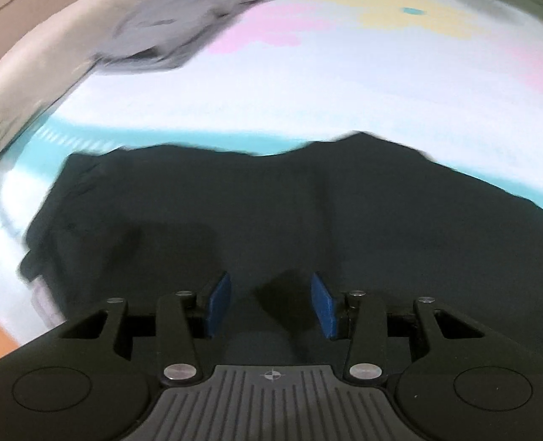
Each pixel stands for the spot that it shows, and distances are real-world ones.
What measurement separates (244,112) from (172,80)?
13.4 cm

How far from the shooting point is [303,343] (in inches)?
7.03

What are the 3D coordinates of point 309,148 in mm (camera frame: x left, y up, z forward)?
(-32, 61, 260)

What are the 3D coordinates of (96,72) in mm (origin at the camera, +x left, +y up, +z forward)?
(287, 239, 416)

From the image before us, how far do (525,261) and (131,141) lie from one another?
1.266 feet

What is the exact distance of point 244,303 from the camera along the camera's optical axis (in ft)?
0.637

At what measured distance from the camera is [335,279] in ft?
0.659

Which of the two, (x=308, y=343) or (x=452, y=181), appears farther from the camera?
(x=452, y=181)

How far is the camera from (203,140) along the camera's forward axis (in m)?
0.294

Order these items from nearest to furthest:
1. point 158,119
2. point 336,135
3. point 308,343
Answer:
point 308,343
point 336,135
point 158,119

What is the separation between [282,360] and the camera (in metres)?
0.173

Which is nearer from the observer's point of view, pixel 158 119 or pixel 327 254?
pixel 327 254

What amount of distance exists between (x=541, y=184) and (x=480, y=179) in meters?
0.088

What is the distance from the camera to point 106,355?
6.4 cm

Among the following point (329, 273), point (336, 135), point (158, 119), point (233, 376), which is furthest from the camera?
point (158, 119)

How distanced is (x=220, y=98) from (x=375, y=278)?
0.254 meters

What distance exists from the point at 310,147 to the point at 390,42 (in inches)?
10.45

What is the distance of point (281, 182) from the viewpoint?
0.242m

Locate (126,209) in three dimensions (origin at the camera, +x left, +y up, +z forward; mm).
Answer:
(108, 7, 217)

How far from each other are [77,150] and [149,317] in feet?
1.002

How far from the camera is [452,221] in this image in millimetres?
211

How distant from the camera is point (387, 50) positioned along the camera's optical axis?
36.7 centimetres
